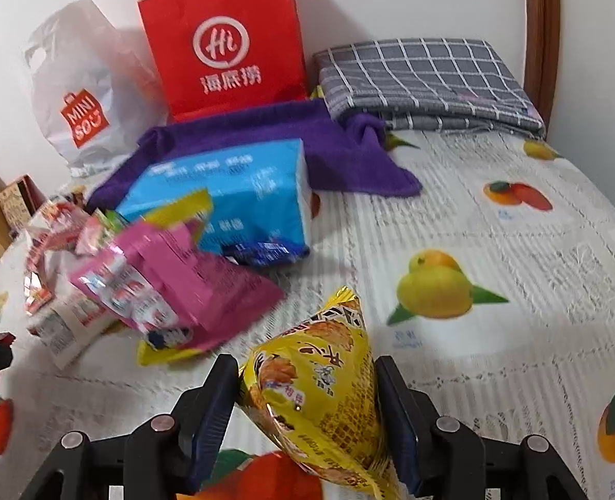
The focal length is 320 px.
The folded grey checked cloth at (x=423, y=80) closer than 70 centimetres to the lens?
Yes

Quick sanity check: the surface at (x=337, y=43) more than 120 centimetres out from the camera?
No

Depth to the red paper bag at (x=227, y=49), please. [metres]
That's 0.399 metres.

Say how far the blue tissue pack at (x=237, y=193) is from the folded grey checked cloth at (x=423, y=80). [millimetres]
391 millimetres

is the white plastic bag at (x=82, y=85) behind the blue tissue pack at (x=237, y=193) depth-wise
Yes

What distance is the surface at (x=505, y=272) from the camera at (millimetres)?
About 200 millimetres from the camera.

